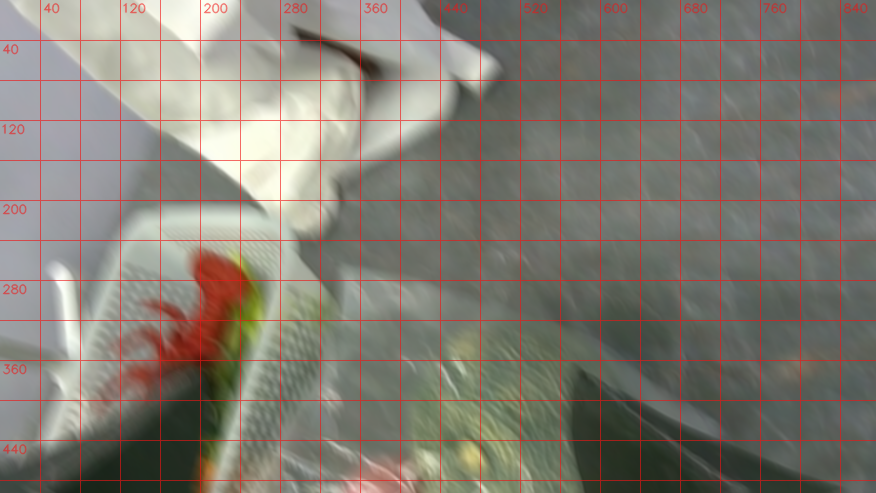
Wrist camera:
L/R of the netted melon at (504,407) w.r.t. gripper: Right
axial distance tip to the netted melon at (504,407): 86 millimetres
